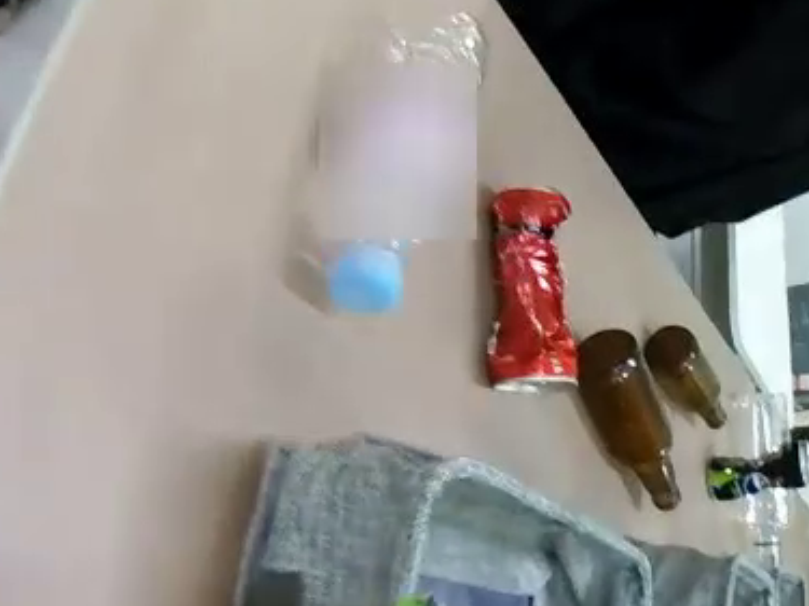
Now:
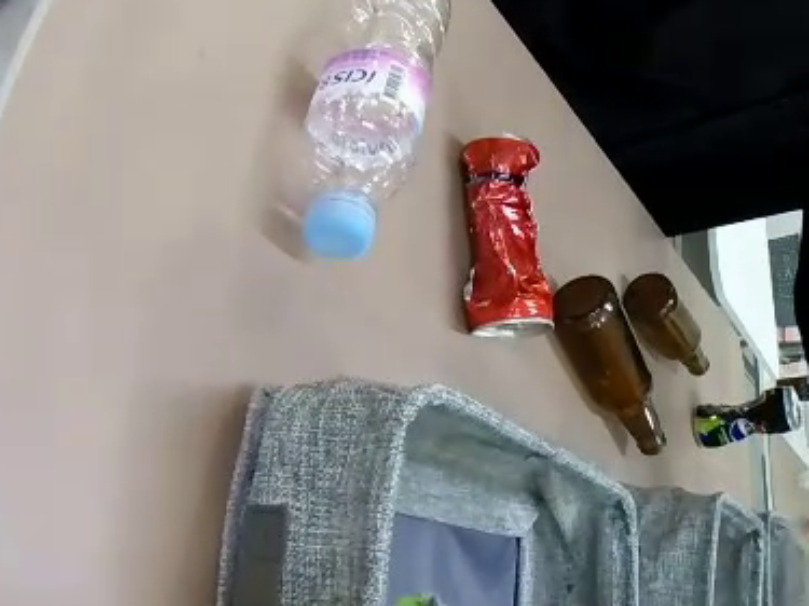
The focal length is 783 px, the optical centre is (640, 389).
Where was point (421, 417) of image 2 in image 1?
[446, 491]
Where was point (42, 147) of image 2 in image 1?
[60, 187]
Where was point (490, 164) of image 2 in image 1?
[521, 217]
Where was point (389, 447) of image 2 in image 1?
[412, 525]
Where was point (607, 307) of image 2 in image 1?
[629, 362]
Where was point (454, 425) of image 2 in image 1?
[476, 494]
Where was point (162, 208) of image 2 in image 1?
[184, 255]
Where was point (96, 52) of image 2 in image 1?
[120, 88]
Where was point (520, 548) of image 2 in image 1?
out of view
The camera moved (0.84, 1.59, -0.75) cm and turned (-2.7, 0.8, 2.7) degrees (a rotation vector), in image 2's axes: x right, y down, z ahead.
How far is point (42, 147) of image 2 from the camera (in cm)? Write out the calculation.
In image 1: (60, 187)
Lens distortion: too large to triangulate
Depth: about 20.1 cm
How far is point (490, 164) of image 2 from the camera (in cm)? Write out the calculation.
In image 1: (521, 217)
Lens distortion: too large to triangulate
Depth: about 46.6 cm
